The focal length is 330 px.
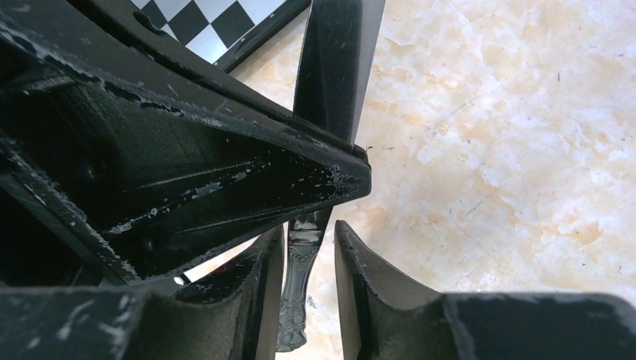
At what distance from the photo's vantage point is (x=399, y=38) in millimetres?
293

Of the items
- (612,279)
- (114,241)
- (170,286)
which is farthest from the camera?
(170,286)

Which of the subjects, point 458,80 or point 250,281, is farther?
point 458,80

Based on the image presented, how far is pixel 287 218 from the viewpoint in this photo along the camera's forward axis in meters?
0.108

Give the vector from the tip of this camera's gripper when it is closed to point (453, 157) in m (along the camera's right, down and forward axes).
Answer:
(0.119, -0.041, 0.126)

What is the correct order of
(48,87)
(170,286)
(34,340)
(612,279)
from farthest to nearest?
(170,286), (612,279), (48,87), (34,340)

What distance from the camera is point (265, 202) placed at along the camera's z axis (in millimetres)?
105

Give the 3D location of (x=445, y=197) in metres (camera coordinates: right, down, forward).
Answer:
(0.108, 0.013, 0.274)

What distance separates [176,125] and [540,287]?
288mm

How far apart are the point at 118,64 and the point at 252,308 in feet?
0.193

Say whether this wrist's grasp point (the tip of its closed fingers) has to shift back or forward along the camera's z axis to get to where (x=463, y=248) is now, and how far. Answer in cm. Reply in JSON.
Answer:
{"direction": "forward", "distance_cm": 11.9}

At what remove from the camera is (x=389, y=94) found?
292 millimetres

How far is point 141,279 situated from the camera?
9.8cm

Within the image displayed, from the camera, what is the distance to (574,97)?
0.255 m

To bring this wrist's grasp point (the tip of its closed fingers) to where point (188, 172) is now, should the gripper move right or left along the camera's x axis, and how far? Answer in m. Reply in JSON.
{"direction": "left", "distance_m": 0.033}

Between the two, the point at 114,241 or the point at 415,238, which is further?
the point at 415,238

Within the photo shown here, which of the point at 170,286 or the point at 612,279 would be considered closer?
the point at 612,279

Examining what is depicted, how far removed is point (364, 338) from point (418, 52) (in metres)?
0.280

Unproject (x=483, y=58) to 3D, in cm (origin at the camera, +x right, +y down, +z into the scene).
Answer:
(14.1, -10.5, 27.4)

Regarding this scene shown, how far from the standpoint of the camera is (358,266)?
0.091 metres

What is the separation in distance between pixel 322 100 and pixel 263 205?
40mm

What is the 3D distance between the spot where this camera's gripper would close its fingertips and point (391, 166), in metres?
0.158

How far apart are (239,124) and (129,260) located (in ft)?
0.173

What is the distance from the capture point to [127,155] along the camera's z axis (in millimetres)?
86

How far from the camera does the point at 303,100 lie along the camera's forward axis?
109mm

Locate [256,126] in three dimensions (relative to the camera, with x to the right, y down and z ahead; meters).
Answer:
(-0.016, -0.015, 0.085)

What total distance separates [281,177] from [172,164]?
31mm
